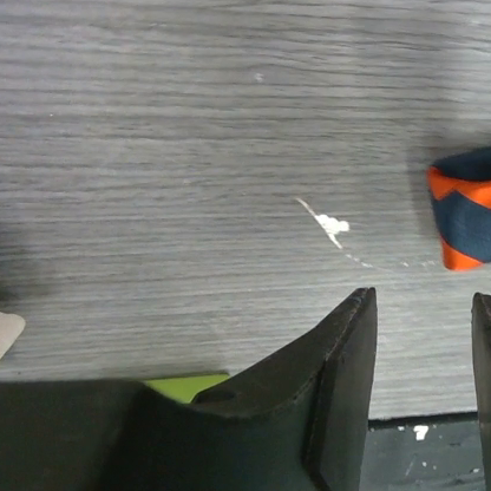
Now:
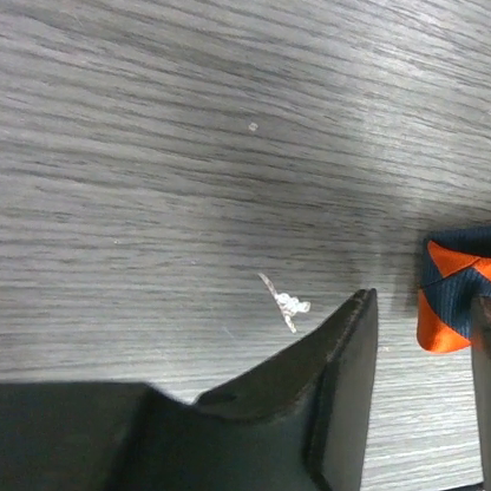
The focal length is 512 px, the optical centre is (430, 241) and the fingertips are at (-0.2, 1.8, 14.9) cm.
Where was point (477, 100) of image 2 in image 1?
[454, 15]
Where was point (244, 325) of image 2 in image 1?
[297, 243]
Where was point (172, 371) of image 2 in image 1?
[252, 282]
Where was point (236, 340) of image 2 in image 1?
[294, 256]
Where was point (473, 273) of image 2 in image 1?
[473, 204]
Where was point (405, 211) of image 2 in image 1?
[412, 131]
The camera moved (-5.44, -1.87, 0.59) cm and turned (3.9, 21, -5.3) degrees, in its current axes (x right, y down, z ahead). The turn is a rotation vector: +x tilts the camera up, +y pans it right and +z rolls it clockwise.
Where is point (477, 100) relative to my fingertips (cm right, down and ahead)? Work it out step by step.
In image 1: (454, 15)
Lens distortion: small
Corrected for the turn = (454, 15) rotated by (-3.9, -21, 5.3) degrees = (283, 41)
Disparity in x = 283 - 477 = -194 px
Pixels from centre = 283 - 430 = -147 px
Depth = (focal length * move right - pixels from centre * move ahead) / disparity = (512 * (-5.44) - (-147) * 0.59) / (-194) = (-2785.28 - (-86.73)) / (-194) = -2698.55 / (-194) = 13.9 cm
Right of the camera = (x - centre x) * depth / focal length = (477 - 430) * 13.9 / 512 = 1.3 cm
Down from the camera = (y - centre y) * depth / focal length = (100 - 241) * 13.9 / 512 = -3.8 cm
Offset = (right, down, depth) - fingertips = (1.3, -3.8, 13.9) - (-0.2, 1.8, 14.9) = (1.5, -5.6, -1.0) cm
Between the fingers? no
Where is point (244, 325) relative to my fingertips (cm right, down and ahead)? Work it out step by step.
In image 1: (297, 243)
Lens distortion: small
Corrected for the turn = (297, 243) rotated by (-3.9, -21, 5.3) degrees = (62, 257)
Disparity in x = 62 - 244 = -182 px
Pixels from centre = 62 - 430 = -368 px
Depth = (focal length * move right - pixels from centre * move ahead) / disparity = (512 * (-5.44) - (-368) * 0.59) / (-182) = (-2785.28 - (-217.12)) / (-182) = -2568.16 / (-182) = 14.1 cm
Right of the camera = (x - centre x) * depth / focal length = (244 - 430) * 14.1 / 512 = -5.1 cm
Down from the camera = (y - centre y) * depth / focal length = (325 - 241) * 14.1 / 512 = 2.3 cm
Offset = (right, down, depth) - fingertips = (-5.1, 2.3, 14.1) - (-0.2, 1.8, 14.9) = (-4.9, 0.5, -0.8) cm
Between the fingers? maybe
